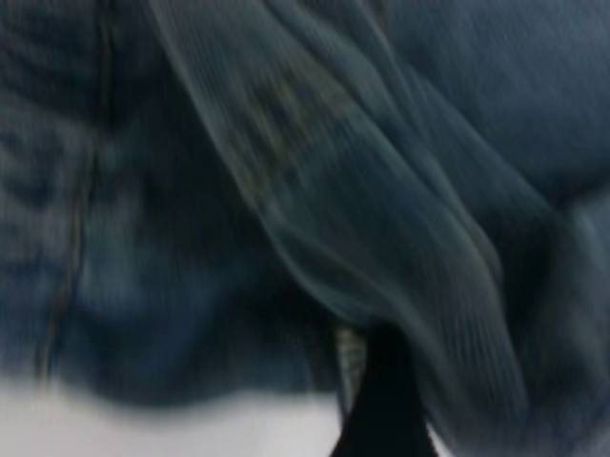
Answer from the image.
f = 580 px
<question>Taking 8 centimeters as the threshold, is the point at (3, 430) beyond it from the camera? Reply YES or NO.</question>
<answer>YES</answer>
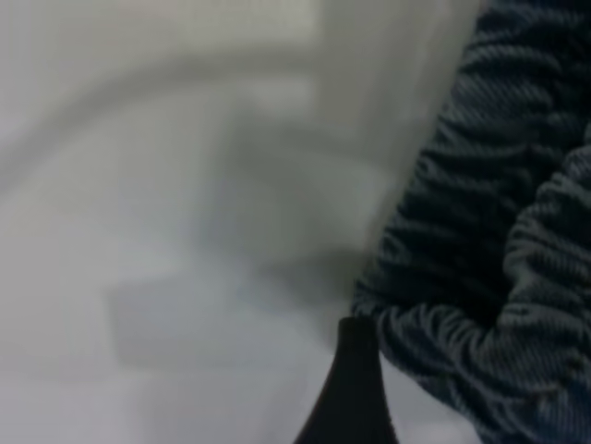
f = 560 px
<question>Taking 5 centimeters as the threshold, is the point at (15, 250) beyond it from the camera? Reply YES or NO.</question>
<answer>YES</answer>
